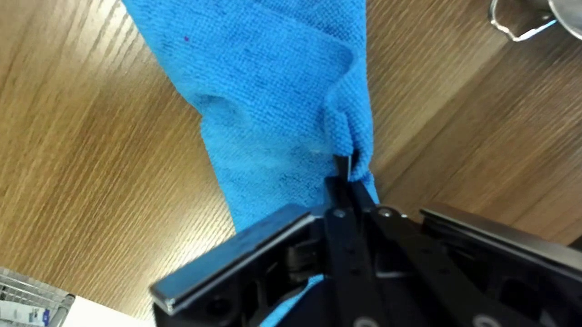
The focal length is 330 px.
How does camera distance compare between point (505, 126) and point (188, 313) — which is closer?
point (188, 313)

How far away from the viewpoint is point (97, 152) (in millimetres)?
215

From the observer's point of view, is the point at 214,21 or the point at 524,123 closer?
the point at 214,21

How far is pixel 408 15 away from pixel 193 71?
0.393 feet

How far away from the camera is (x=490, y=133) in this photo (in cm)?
21.8

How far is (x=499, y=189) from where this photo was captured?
238mm

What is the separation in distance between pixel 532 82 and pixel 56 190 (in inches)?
12.36

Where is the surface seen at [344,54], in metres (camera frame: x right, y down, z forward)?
(0.026, -0.054, 0.163)

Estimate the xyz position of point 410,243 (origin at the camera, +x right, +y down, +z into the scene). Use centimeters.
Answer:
(3.5, 2.3, 9.9)

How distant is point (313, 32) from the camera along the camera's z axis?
0.533ft

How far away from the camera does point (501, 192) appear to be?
0.784 ft

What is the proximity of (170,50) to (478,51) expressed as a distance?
16.9 cm

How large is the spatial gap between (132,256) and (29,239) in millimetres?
72

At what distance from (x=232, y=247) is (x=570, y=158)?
244 millimetres

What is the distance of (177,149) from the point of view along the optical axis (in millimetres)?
215

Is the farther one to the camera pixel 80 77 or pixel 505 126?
pixel 505 126

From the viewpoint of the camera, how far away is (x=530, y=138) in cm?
22.0

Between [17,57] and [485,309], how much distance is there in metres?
0.24

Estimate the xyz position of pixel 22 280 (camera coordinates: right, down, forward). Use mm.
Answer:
(-911, 391, 1128)

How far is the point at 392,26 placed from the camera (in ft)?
0.61

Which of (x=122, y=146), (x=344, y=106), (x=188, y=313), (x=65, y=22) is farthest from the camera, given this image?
(x=122, y=146)

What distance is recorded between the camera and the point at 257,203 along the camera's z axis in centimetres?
20.3

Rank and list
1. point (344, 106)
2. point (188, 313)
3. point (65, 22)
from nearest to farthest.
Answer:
point (188, 313)
point (344, 106)
point (65, 22)
